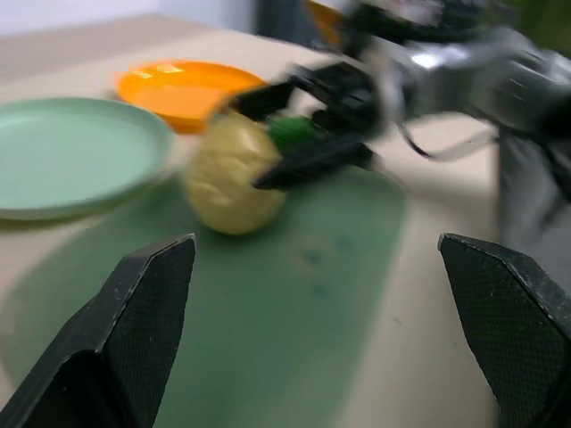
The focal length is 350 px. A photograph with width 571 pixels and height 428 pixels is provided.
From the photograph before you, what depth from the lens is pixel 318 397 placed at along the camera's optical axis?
6.96 inches

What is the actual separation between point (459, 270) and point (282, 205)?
0.693 feet

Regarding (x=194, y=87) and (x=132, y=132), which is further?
(x=194, y=87)

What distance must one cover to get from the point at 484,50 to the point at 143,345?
29.7 cm

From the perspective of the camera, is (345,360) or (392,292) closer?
(345,360)

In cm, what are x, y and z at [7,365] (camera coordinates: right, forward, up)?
(-13.7, 17.1, -7.4)

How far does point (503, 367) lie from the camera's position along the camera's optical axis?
0.073 m

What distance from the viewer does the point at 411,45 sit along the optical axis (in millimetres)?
253

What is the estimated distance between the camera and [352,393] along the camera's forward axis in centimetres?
18.2

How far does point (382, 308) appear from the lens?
0.229 metres

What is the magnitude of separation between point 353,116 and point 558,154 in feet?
0.580

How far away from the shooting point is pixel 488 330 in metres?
0.078

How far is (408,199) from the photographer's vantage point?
1.076 feet

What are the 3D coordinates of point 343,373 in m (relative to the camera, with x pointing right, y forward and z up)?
(0.031, 0.189, -0.085)

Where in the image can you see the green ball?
(292,131)

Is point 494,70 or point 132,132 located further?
point 132,132

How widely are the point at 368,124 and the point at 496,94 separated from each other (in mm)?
113

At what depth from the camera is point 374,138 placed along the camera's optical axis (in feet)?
0.824
